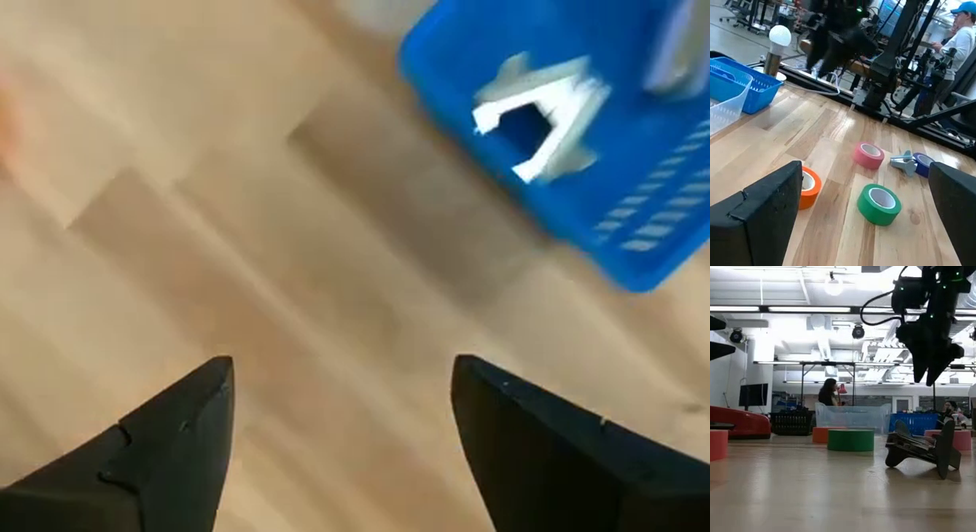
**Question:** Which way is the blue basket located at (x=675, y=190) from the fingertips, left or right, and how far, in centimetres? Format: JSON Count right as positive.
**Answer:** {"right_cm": 12.7}

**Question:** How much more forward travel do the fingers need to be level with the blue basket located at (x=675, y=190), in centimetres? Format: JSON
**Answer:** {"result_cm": 9.2}

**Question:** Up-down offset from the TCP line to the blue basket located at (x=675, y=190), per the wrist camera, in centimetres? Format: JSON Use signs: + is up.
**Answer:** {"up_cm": 2.3}

